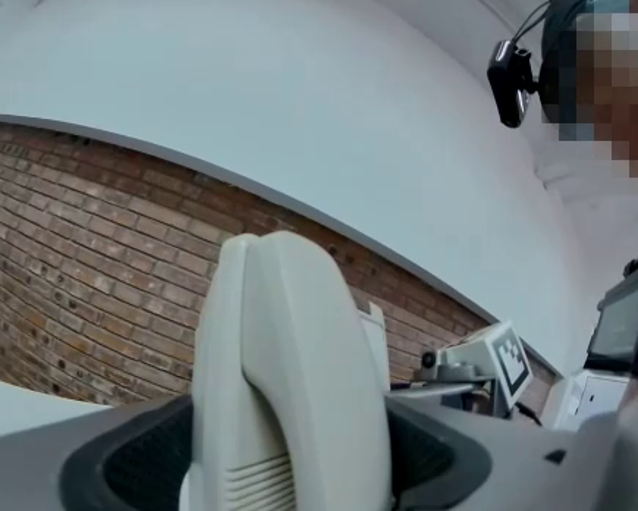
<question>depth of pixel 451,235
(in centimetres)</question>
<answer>87.2 centimetres or so.</answer>
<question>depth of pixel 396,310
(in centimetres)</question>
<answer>89.9 centimetres or so.</answer>
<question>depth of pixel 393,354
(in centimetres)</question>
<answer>86.8 centimetres or so.</answer>
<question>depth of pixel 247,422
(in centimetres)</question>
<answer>5.2 centimetres or so.</answer>
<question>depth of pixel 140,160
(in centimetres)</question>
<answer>61.9 centimetres or so.</answer>
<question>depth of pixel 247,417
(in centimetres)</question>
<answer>5.2 centimetres or so.</answer>
